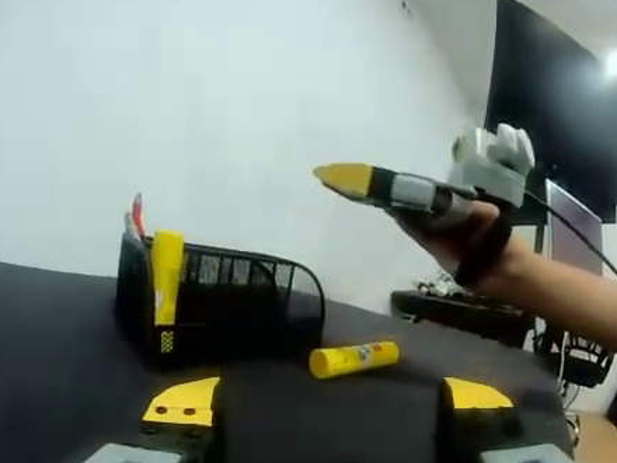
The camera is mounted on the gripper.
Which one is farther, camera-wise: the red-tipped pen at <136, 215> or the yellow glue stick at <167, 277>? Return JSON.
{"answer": "red-tipped pen"}

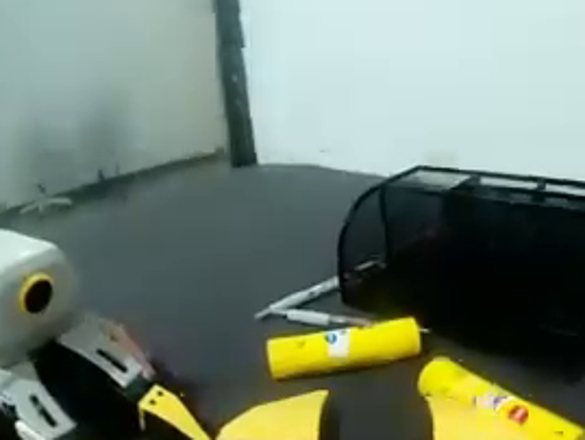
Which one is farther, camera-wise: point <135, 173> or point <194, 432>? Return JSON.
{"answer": "point <135, 173>"}

